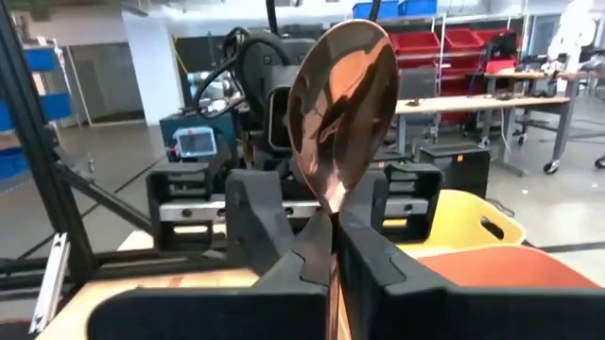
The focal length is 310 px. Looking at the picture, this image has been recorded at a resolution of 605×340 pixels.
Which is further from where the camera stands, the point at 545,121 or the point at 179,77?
the point at 179,77

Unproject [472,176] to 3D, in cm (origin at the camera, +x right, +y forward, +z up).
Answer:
(124.3, 224.6, -3.2)

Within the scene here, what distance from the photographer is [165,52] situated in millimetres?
4860

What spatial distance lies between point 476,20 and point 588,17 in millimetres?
1641

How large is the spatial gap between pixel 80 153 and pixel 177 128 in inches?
107.98

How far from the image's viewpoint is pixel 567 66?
105.61 inches

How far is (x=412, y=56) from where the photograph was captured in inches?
150.80

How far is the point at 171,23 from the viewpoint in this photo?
4.735 metres

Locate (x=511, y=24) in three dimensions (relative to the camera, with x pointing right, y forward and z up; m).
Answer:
(2.758, 4.014, 1.960)

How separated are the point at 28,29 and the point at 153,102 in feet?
5.922

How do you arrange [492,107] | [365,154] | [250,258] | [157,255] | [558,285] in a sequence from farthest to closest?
[492,107], [157,255], [558,285], [250,258], [365,154]

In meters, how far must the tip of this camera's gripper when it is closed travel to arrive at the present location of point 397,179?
0.118

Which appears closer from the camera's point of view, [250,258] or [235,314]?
[235,314]

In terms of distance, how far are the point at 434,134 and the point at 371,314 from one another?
3.819 meters

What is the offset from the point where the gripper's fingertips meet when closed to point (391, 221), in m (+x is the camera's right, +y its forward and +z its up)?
(0.053, 0.112, -0.017)

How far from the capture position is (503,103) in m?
2.865

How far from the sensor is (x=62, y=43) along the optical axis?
4.581m

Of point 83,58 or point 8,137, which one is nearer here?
point 8,137

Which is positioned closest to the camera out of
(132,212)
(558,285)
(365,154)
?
(365,154)

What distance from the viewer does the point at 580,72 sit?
2638mm

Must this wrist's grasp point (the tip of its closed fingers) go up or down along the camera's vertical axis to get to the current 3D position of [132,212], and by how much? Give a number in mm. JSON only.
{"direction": "down", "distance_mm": 53}

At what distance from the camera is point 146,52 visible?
4823mm

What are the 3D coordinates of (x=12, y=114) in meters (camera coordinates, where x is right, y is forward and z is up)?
(-0.441, 0.460, 0.087)

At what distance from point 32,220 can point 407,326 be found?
3866 millimetres

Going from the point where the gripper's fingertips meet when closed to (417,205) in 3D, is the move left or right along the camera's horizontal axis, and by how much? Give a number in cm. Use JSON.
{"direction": "right", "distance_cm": 6.7}

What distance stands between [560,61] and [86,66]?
6.112 m

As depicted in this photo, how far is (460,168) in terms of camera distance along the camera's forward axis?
2.229 metres
